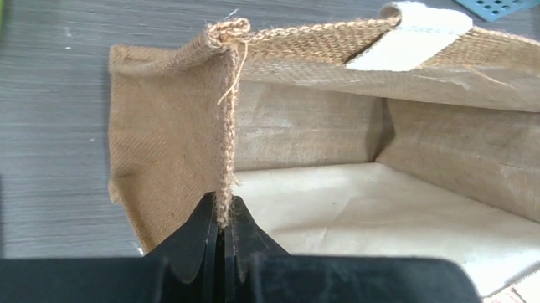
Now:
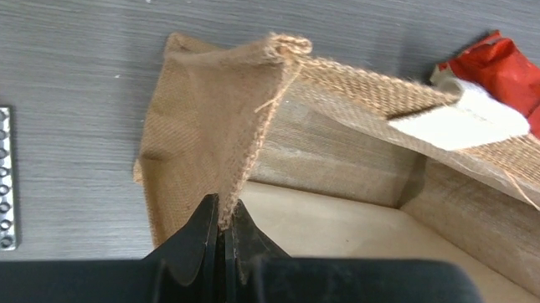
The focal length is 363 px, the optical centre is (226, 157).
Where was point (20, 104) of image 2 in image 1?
[6, 172]
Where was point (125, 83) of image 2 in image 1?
[100, 145]
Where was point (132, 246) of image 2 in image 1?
hidden
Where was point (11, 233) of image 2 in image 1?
out of view
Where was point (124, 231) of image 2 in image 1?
hidden
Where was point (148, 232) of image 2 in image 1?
hidden
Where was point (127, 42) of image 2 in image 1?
[99, 111]
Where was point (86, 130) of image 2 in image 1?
[66, 190]
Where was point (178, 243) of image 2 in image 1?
on the gripper
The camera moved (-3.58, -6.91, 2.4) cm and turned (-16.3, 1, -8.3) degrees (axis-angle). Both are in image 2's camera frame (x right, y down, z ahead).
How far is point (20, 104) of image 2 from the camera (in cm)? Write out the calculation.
Match in image 1: (6, 172)
Lens distortion: small
Without the rotation = (6, 172) rotated by (16.3, -1, 8.3) degrees = (-5, 32)
Parallax in y = 32 - 104 = -72 px
Pixels from centre = 32 - 157 = -125 px
Depth = (focal length × move down - pixels from centre × move ahead) / parallax = (363 × (-6.91) - (-125) × 2.4) / (-72) = (-2508.33 - (-300)) / (-72) = -2208.33 / (-72) = 30.7 cm
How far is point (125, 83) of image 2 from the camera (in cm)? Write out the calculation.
Match in image 1: (100, 145)
Lens distortion: small
Without the rotation = (100, 145) rotated by (16.3, -1, 8.3) degrees = (96, 17)
Parallax in y = 17 - 83 = -66 px
Pixels from centre = 17 - 157 = -140 px
Depth = (focal length × move down - pixels from centre × move ahead) / parallax = (363 × (-6.91) - (-140) × 2.4) / (-66) = (-2508.33 - (-336)) / (-66) = -2172.33 / (-66) = 32.9 cm
